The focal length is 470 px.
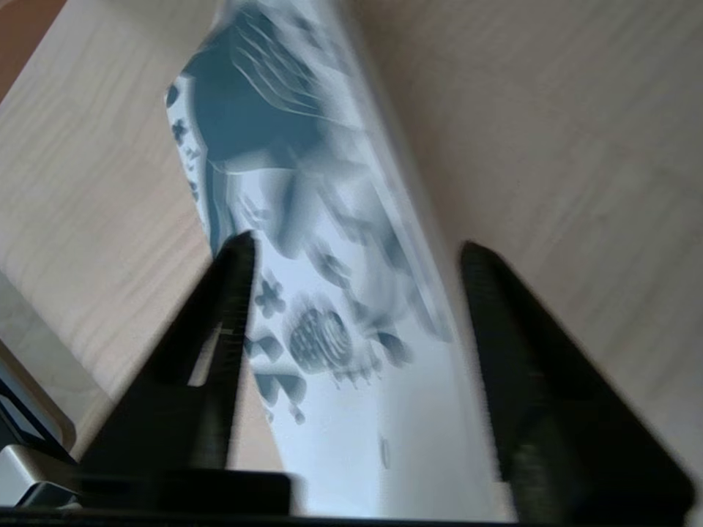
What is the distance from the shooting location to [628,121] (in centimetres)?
19.2

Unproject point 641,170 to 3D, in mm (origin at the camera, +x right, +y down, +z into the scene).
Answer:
(110, -36, 187)

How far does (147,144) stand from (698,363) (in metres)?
0.282

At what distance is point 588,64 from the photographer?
20.2 cm

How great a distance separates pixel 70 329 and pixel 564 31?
11.95 inches

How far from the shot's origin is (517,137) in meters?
0.205

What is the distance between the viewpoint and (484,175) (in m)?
0.206

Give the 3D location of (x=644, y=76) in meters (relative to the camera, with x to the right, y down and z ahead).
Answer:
(0.116, -0.074, 0.194)

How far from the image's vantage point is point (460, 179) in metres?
0.209

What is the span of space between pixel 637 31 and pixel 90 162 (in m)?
0.292

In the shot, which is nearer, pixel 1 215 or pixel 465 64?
pixel 465 64

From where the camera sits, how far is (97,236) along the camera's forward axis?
10.71 inches

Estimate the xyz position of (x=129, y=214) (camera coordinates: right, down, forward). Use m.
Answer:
(-0.130, -0.029, 0.267)

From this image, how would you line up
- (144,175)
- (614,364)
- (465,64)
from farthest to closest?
(144,175) > (465,64) > (614,364)

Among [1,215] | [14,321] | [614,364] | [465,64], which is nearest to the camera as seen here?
[614,364]

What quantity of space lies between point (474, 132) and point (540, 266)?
0.065 m

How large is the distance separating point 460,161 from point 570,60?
0.061m

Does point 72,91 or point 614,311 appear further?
point 72,91

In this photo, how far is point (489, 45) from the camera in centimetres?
21.8

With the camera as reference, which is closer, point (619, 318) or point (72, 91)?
point (619, 318)

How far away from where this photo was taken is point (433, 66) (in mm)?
225

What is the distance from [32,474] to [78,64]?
402 mm

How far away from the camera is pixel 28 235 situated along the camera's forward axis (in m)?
0.289
